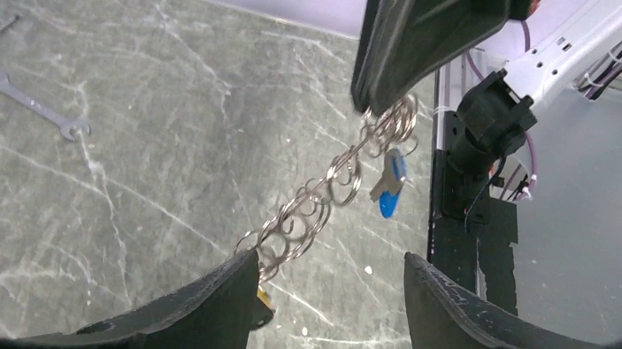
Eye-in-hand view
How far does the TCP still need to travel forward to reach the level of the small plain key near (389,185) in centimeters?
Roughly 6.3 cm.
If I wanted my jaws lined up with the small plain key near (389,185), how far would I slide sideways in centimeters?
Right: 2.9 cm.
